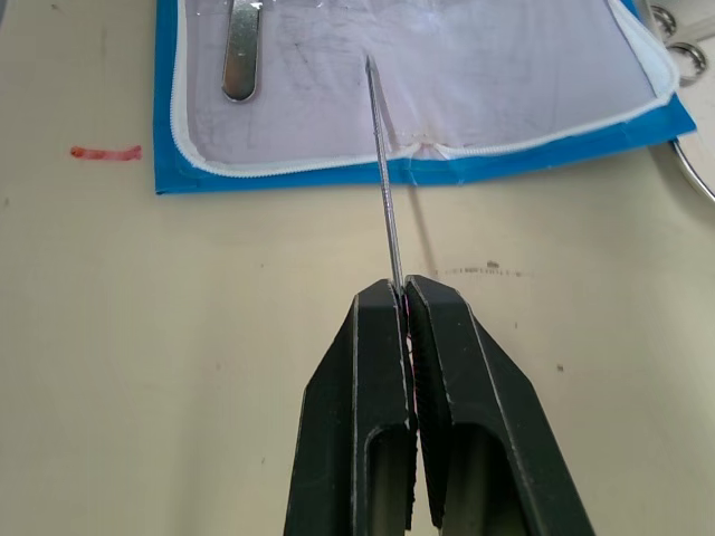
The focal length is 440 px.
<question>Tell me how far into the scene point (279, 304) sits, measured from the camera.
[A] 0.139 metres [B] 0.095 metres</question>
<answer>[A]</answer>
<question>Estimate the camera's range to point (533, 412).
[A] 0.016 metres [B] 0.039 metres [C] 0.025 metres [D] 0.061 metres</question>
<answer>[D]</answer>
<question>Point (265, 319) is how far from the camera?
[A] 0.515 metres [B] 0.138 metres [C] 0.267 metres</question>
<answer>[B]</answer>
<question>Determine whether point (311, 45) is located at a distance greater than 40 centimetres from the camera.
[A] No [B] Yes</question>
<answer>[A]</answer>
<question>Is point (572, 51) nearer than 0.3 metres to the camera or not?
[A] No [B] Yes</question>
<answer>[B]</answer>
